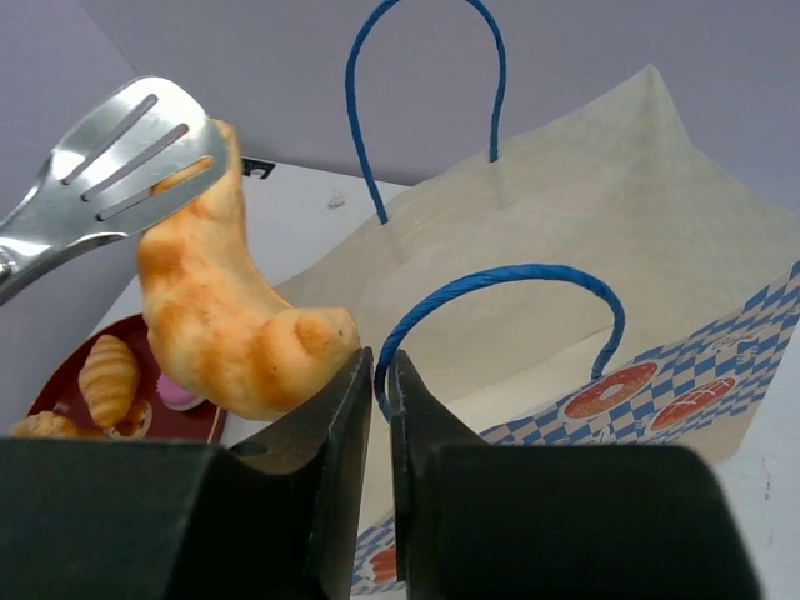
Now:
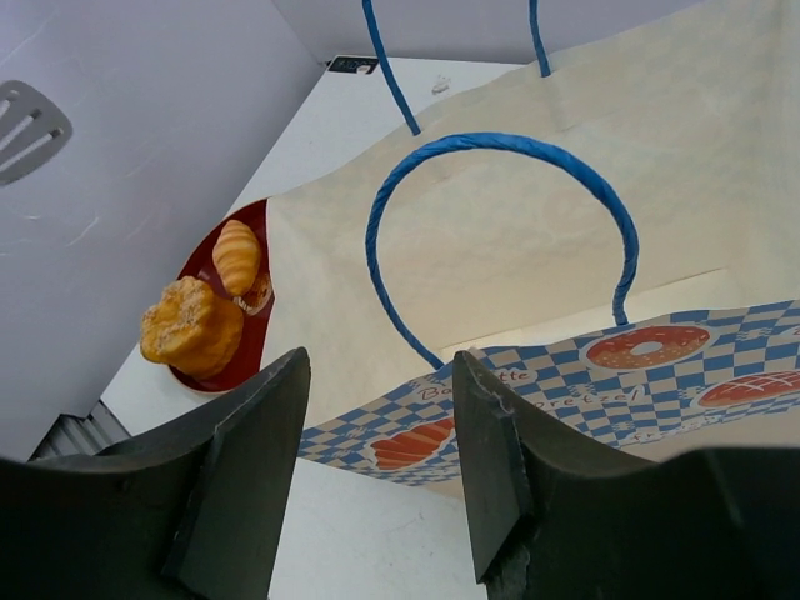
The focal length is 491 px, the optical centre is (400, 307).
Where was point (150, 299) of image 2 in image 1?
out of view
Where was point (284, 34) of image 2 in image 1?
hidden
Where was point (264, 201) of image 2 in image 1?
[139, 316]
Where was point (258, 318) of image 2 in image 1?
hidden
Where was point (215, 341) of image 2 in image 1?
hidden
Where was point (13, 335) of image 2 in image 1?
out of view
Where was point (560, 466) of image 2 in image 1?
on the gripper
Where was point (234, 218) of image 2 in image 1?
[107, 333]
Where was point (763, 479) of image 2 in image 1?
on the gripper
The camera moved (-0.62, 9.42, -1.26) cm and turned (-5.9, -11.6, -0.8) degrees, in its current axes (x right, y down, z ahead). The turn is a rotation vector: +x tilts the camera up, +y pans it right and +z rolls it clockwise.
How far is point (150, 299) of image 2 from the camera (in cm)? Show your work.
In image 1: out of view, so can't triangulate
Estimated depth ≈ 80.9 cm
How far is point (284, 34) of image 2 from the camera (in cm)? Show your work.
In image 1: hidden, so can't triangulate
Estimated depth ≈ 83.8 cm
